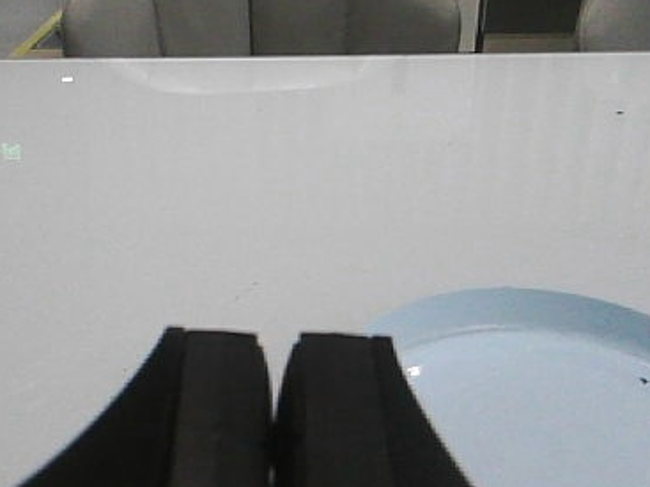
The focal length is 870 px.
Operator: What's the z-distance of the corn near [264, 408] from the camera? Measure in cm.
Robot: No corn in this image.
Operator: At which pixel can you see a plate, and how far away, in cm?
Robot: [597, 441], 38.2cm
